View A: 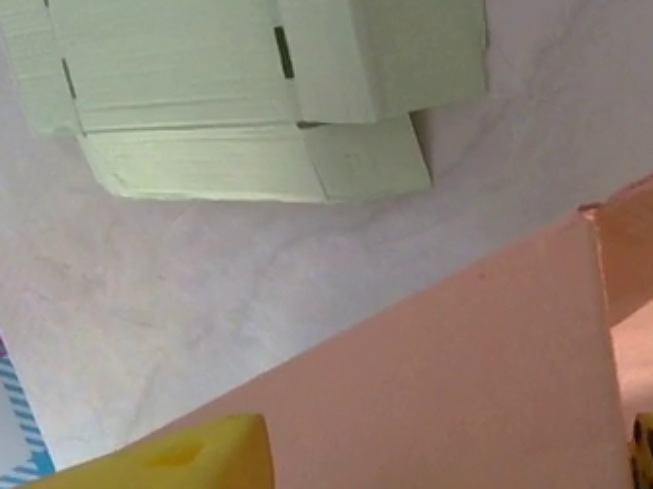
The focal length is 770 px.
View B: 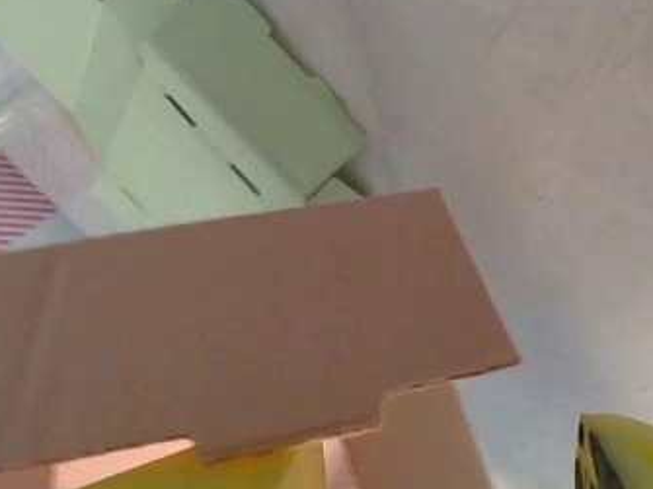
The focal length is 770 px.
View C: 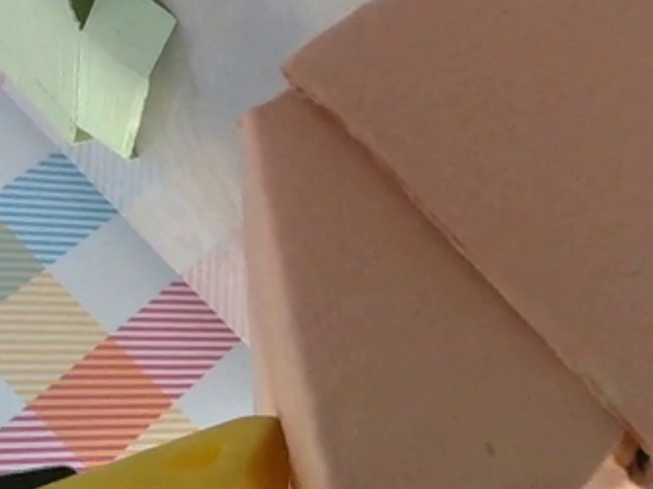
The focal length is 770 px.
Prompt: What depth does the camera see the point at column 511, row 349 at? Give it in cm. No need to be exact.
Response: approximately 7 centimeters

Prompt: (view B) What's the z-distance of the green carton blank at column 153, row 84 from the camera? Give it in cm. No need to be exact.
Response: approximately 38 centimeters

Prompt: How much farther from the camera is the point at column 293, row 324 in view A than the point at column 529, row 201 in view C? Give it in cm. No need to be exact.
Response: 31 centimeters

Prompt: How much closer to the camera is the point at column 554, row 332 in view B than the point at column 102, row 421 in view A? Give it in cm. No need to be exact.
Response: 23 centimeters

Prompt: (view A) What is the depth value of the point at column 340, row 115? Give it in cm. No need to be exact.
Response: approximately 28 centimeters

